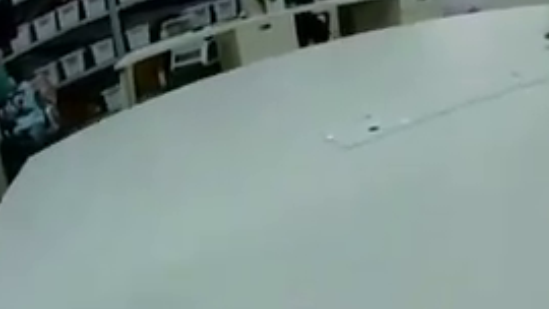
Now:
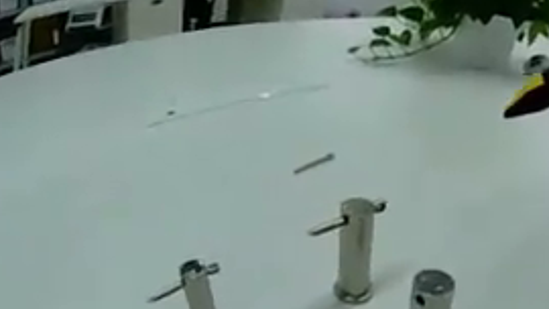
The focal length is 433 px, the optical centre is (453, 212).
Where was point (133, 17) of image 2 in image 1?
[243, 44]
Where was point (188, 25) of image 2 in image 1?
[305, 44]
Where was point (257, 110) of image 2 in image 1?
[494, 115]
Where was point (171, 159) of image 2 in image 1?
[417, 196]
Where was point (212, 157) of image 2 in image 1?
[483, 186]
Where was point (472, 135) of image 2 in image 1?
out of view
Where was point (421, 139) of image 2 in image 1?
out of view
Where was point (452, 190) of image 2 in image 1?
out of view
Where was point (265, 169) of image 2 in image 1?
out of view
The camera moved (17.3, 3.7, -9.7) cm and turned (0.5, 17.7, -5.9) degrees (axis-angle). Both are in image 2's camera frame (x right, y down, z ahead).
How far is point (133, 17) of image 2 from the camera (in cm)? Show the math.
In image 1: (243, 44)
Lens distortion: too large to triangulate
Depth ≈ 196.8 cm
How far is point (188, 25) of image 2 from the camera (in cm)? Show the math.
In image 1: (305, 44)
Lens distortion: too large to triangulate
Depth ≈ 279.4 cm
